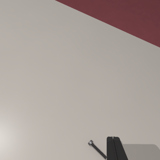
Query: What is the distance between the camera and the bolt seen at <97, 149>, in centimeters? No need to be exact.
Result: The depth is 20 centimeters.
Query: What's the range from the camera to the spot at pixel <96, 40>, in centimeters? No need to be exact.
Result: Roughly 31 centimeters from the viewpoint.
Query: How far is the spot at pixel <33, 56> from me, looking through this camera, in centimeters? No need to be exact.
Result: Around 27 centimeters.
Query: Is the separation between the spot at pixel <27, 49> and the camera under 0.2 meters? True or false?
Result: false
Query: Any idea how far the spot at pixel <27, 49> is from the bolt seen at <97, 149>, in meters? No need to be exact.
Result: 0.19 meters or so.
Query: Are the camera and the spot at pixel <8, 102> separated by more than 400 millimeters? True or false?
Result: false
